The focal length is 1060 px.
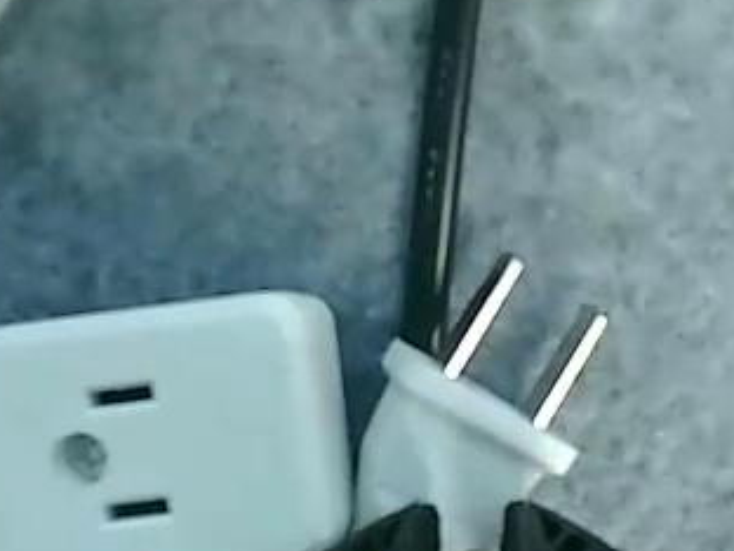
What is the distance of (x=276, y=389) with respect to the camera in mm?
139

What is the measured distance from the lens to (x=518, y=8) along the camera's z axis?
14.7 cm

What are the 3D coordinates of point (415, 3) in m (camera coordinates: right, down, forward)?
(0.007, -0.038, 0.150)

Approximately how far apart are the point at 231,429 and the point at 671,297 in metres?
0.063

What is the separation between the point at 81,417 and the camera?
142 mm

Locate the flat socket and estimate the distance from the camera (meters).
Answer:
(95, 465), 0.143 meters

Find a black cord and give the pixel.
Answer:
(434, 203)

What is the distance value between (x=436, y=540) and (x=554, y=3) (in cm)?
7.4

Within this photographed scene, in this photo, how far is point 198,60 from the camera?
154mm

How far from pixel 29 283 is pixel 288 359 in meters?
0.043

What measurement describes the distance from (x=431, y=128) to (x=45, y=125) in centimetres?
5.4

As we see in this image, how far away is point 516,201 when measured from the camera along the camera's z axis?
0.148 metres

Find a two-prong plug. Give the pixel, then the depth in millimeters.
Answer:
(450, 441), 137 millimeters

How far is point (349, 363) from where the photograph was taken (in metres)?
0.155

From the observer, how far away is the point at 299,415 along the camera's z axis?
139mm

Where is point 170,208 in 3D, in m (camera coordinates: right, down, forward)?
(-0.027, -0.009, 0.156)

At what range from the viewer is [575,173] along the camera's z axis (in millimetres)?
146
